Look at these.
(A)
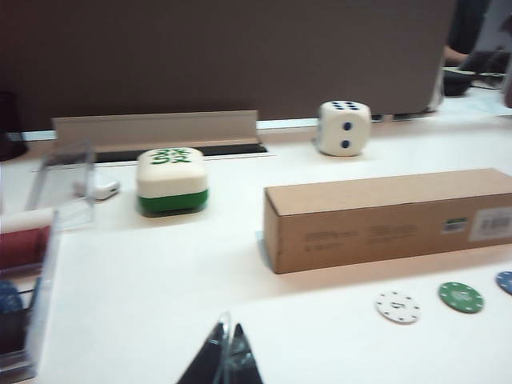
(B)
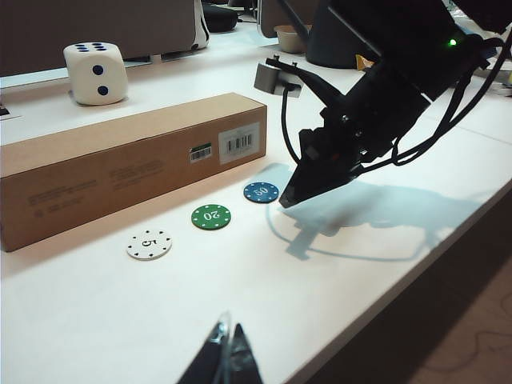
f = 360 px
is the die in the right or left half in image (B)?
left
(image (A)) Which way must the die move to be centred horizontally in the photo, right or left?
left
